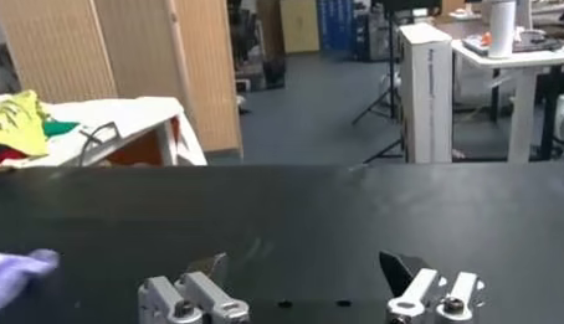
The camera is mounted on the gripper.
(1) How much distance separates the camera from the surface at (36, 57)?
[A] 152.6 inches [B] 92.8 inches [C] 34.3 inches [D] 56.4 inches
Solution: [B] 92.8 inches
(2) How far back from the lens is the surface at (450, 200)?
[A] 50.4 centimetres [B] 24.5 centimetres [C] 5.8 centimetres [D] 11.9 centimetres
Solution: [A] 50.4 centimetres
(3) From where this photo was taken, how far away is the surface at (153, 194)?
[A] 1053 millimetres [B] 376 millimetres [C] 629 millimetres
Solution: [C] 629 millimetres
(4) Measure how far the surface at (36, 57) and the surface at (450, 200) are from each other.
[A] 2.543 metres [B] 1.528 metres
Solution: [A] 2.543 metres
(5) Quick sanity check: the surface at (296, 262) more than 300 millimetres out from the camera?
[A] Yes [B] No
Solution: [A] Yes
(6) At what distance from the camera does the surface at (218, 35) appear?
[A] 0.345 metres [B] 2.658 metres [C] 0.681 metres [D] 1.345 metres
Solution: [B] 2.658 metres
